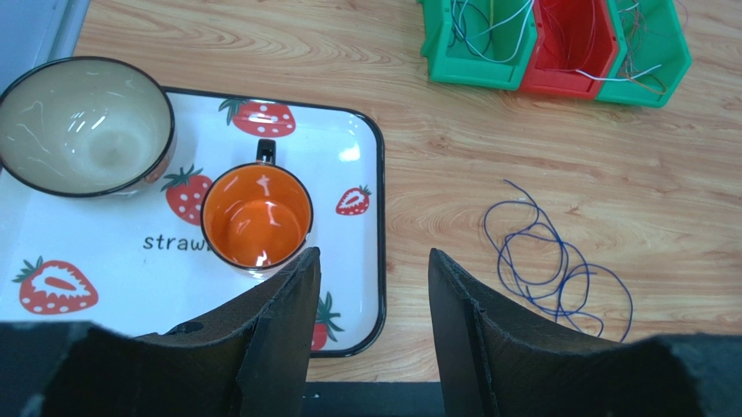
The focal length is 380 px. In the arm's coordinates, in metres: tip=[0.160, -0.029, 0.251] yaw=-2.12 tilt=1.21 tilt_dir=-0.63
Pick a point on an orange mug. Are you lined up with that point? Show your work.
Orange mug: at (257, 218)
Where the gripper would land if lowered straight down: (319, 306)
Gap right in the image ~ -0.067 m
Gap up in the image ~ 0.083 m
Image right, in the arm's axes = (cos(yaw), sin(yaw)) = (cos(-2.12), sin(-2.12)) = (-0.522, -0.853)
Image up, in the arm's axes = (-sin(yaw), cos(yaw)) = (0.853, -0.522)
Move = gap right * image right + gap up * image up = -0.067 * (-0.522, -0.853) + 0.083 * (0.853, -0.522) = (0.106, 0.014) m
New position = tip + move = (0.160, -0.029) + (0.106, 0.014) = (0.266, -0.015) m
Length of the move = sqrt(0.106**2 + 0.014**2) = 0.107 m
Lined up (within 0.02 m)? 0.107 >= 0.02, so no
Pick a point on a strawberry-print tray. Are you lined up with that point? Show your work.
Strawberry-print tray: at (349, 147)
Where the gripper would land if lowered straight down: (319, 306)
Gap right in the image ~ 0.022 m
Gap up in the image ~ 0.177 m
Image right, in the arm's axes = (cos(yaw), sin(yaw)) = (cos(-2.12), sin(-2.12)) = (-0.522, -0.853)
Image up, in the arm's axes = (-sin(yaw), cos(yaw)) = (0.853, -0.522)
Move = gap right * image right + gap up * image up = 0.022 * (-0.522, -0.853) + 0.177 * (0.853, -0.522) = (0.139, -0.111) m
New position = tip + move = (0.160, -0.029) + (0.139, -0.111) = (0.299, -0.140) m
Length of the move = sqrt(0.139**2 + (-0.111)**2) = 0.178 m
Lined up (within 0.02 m)? 0.178 >= 0.02, so no
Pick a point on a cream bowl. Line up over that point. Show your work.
Cream bowl: at (83, 125)
Where the gripper would land if lowered straight down: (319, 306)
Gap right in the image ~ -0.229 m
Gap up in the image ~ 0.150 m
Image right, in the arm's axes = (cos(yaw), sin(yaw)) = (cos(-2.12), sin(-2.12)) = (-0.522, -0.853)
Image up, in the arm's axes = (-sin(yaw), cos(yaw)) = (0.853, -0.522)
Move = gap right * image right + gap up * image up = -0.229 * (-0.522, -0.853) + 0.150 * (0.853, -0.522) = (0.247, 0.117) m
New position = tip + move = (0.160, -0.029) + (0.247, 0.117) = (0.407, 0.088) m
Length of the move = sqrt(0.247**2 + 0.117**2) = 0.273 m
Lined up to begin with (within 0.02 m)? 0.273 >= 0.02, so no
